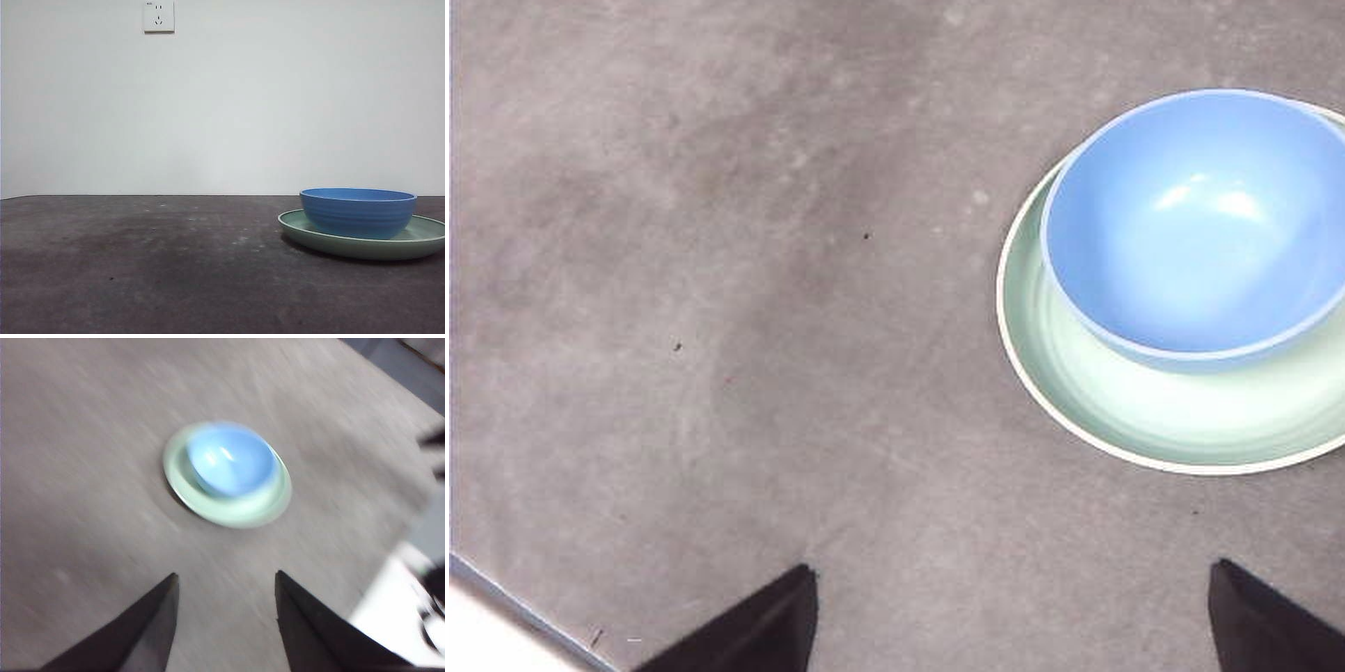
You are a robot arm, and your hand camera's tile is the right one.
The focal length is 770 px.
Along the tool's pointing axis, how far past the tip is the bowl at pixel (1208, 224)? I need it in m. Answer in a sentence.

Counting only the direction the gripper points, the bowl at pixel (1208, 224) is ahead of the jaw tips by 0.287 meters.

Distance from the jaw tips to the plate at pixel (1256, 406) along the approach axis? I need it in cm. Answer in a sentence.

For the fingertips to be even with the plate at pixel (1256, 406), the arm must advance 21.1 centimeters.

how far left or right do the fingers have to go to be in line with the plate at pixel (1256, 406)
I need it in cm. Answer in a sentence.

With respect to the gripper tips, the lateral displacement of the plate at pixel (1256, 406) is 10.7 centimeters right.

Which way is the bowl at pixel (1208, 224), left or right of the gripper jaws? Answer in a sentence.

The lateral correction needed for the bowl at pixel (1208, 224) is to the right.

